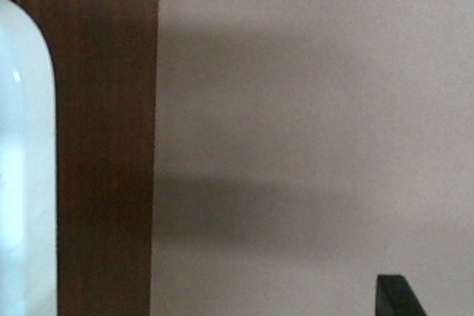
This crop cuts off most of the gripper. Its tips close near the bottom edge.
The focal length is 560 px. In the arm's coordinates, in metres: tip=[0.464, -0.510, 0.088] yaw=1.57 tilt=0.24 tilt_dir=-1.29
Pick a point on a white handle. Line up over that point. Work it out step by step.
White handle: at (9, 45)
Where the gripper would land: (272, 195)
Offset right in the image ≈ -0.020 m
Offset up in the image ≈ 0.081 m
Image right, in the arm's axes = (cos(yaw), sin(yaw)) = (cos(1.57), sin(1.57)) = (0.001, 1.000)
Image up, in the arm's axes = (-sin(yaw), cos(yaw)) = (-1.000, 0.001)
Move = offset right · image right + offset up · image up = -0.020 · (0.001, 1.000) + 0.081 · (-1.000, 0.001) = (-0.081, -0.020) m
New position = tip + move = (0.464, -0.510) + (-0.081, -0.020) = (0.383, -0.530) m
Distance to move = √((-0.081)² + (-0.020)²) = 0.083 m
Lined up before the move (within 0.02 m)? 0.083 ≥ 0.02, so no
